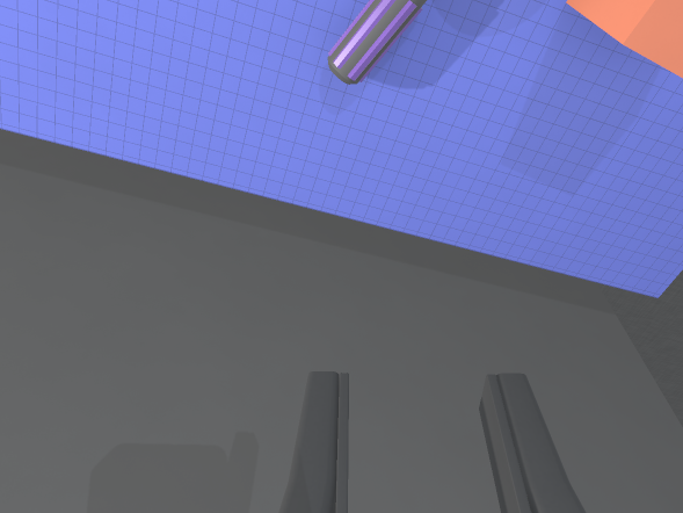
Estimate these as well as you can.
Range to the block at (681,6)? Answer in inches.

Seen from the camera, the block at (681,6) lies at a depth of 9.6 in.

Which is the far one, pixel (333,189) or pixel (168,359)?

Seen from the camera, of pixel (333,189) and pixel (168,359) the further one is pixel (333,189).

Tell me the distance between the camera and pixel (123,395). Answer in inches.

The photo places pixel (123,395) at a depth of 11.4 in.

From where this photo was taken, how far away is the screwdriver at (382,21)? Answer in inches.

The distance between the lens and the screwdriver at (382,21) is 11.6 in.

